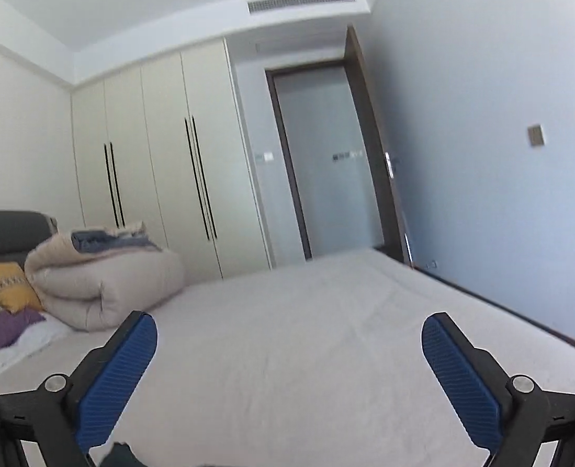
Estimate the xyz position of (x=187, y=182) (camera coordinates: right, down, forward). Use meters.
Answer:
(-0.712, -0.359, 2.197)

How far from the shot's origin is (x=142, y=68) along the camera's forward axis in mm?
2110

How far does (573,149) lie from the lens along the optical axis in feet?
3.097

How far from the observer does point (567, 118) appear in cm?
92.3

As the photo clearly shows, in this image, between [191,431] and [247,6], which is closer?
[191,431]

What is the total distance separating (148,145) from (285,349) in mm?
2057

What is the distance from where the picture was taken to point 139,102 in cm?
212.3

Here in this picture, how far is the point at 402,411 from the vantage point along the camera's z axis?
32.2cm

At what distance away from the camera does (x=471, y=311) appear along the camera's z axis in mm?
529

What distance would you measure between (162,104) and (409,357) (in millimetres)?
2327

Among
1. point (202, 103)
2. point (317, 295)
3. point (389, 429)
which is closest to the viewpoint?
point (389, 429)

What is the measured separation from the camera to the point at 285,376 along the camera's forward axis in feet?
1.560

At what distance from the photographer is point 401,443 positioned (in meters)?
0.269

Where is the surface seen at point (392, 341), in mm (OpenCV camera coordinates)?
(176, 183, 506)

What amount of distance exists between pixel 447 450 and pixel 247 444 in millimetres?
226

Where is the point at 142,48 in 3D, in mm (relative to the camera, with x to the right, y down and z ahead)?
(-1223, -1520, 2172)

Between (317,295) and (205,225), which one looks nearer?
(317,295)

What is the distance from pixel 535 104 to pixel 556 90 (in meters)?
0.161

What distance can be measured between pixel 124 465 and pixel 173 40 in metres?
2.764

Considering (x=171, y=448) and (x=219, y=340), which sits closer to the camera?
(x=171, y=448)

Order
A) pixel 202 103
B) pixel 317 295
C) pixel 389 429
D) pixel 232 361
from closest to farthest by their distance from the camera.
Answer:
1. pixel 389 429
2. pixel 232 361
3. pixel 317 295
4. pixel 202 103

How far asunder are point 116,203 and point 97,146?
19.28 inches

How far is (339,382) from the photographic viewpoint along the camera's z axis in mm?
424
